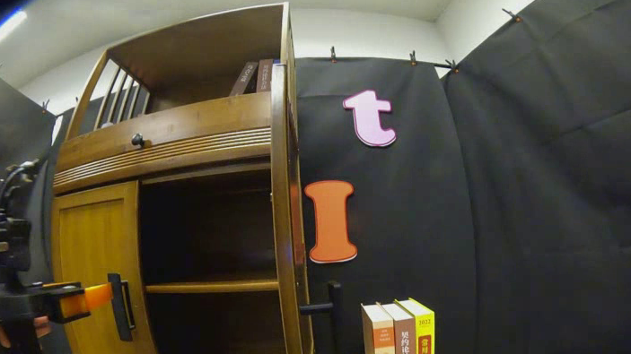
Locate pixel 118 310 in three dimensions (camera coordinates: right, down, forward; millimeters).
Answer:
(-392, 262, 406)

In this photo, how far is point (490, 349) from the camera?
790 millimetres

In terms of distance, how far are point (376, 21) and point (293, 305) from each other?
6.853 ft

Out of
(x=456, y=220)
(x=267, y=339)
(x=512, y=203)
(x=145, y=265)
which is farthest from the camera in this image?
(x=456, y=220)

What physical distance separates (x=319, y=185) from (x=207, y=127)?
24.58 inches

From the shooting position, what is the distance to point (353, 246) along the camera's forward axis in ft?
3.428

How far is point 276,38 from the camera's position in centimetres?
89.8

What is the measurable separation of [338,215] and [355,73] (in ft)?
2.646

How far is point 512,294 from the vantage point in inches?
30.80

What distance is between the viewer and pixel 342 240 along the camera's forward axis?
1.051 m

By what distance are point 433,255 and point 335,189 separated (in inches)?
19.13

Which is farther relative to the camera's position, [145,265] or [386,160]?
[386,160]

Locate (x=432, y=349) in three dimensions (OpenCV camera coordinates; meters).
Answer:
(0.251, 0.404, 0.471)

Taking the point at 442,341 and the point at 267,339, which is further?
the point at 442,341

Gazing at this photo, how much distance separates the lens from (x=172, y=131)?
0.557m

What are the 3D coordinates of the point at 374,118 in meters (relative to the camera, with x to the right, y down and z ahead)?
(0.253, -0.299, 1.233)

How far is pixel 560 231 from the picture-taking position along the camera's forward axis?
64.2cm

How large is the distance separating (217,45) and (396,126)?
0.818 metres

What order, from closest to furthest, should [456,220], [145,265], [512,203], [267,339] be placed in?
[145,265] → [267,339] → [512,203] → [456,220]

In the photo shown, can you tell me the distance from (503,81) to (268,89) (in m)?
0.887

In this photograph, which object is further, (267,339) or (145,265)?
(267,339)

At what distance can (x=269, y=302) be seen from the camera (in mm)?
820

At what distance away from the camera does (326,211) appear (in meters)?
1.082
